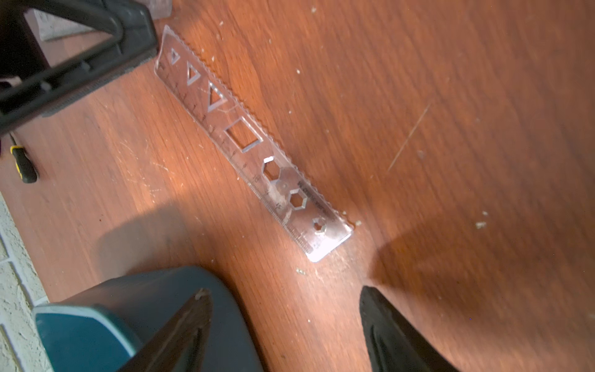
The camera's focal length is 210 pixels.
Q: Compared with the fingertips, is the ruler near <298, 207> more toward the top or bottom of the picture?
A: Top
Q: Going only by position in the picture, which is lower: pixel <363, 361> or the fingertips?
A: Pixel <363, 361>
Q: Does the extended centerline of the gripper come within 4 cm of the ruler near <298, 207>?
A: Yes
